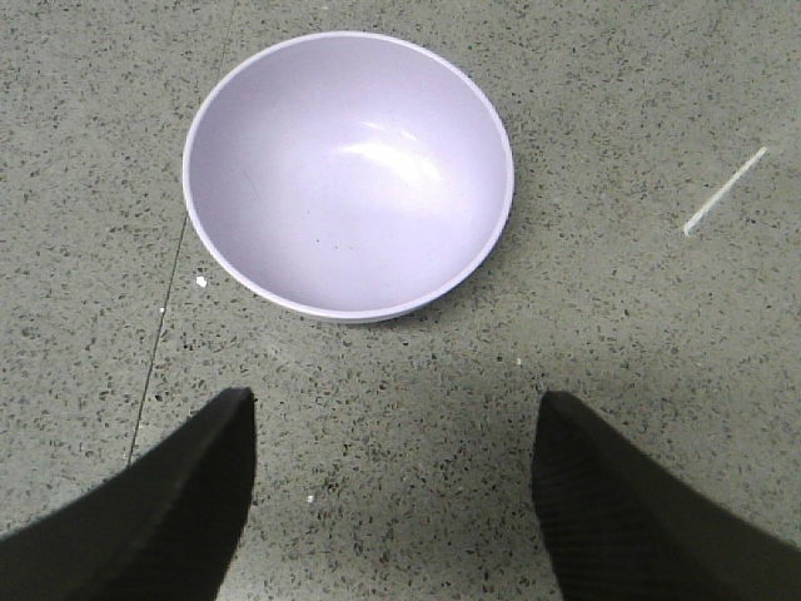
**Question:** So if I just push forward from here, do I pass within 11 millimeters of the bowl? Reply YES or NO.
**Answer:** NO

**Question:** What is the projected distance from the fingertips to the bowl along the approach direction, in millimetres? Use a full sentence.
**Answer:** Projected onto the approach axis, the distance from the fingertips to the bowl comes to 200 millimeters.

